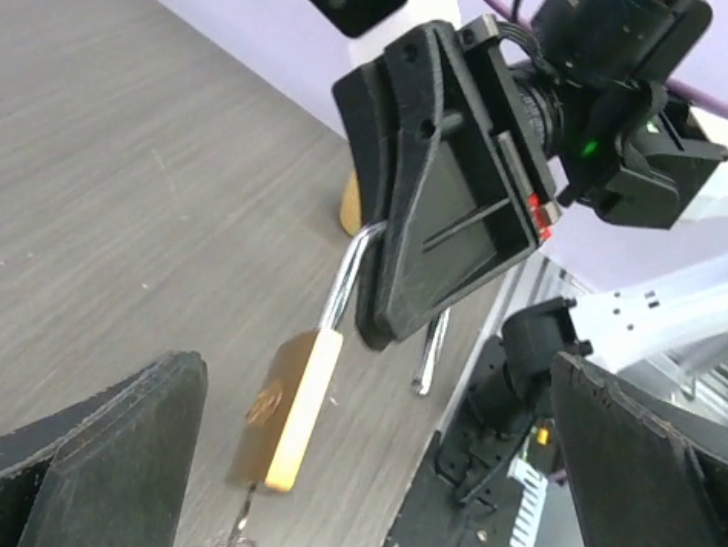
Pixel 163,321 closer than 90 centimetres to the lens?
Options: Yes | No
Yes
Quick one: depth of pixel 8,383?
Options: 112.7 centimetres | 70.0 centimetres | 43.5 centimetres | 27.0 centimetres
43.5 centimetres
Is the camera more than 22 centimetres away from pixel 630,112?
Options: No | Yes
Yes
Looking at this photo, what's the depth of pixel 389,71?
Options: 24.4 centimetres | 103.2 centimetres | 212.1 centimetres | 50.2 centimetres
24.4 centimetres
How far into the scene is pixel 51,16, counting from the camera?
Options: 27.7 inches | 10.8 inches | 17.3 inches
27.7 inches
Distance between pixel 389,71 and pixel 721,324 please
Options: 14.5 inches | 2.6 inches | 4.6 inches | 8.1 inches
14.5 inches
